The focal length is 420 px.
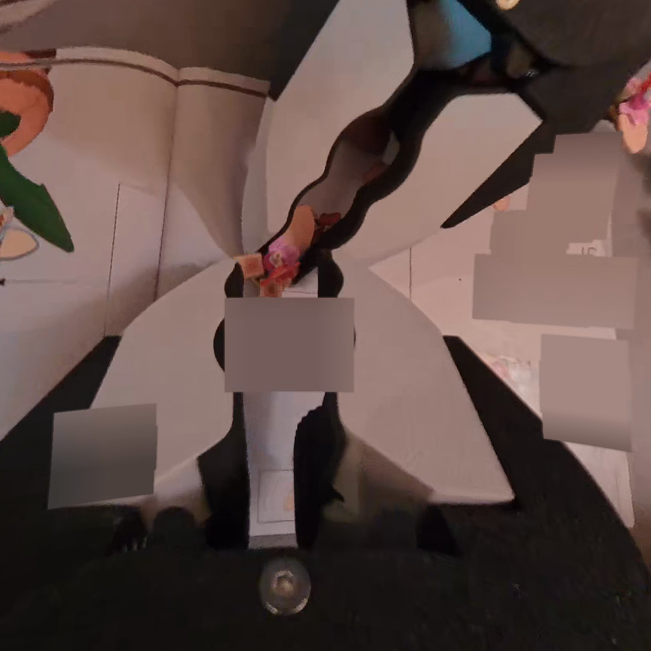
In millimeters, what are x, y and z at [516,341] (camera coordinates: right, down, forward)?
(80, 6, 189)

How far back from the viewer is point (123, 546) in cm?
6.0

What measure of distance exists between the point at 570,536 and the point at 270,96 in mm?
119

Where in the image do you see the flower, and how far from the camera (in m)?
(288, 247), 0.152 m

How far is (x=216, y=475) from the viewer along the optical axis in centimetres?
7.0

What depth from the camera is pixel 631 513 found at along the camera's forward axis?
0.195 metres

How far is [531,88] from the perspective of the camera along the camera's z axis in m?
0.120

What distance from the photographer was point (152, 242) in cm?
15.2

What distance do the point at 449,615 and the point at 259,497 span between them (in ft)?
0.374

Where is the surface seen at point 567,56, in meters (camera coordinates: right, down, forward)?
(0.063, -0.072, 0.112)

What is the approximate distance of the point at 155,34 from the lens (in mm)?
159

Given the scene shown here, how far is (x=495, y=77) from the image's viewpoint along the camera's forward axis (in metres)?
0.128

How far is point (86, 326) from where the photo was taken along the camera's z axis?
14.3 centimetres
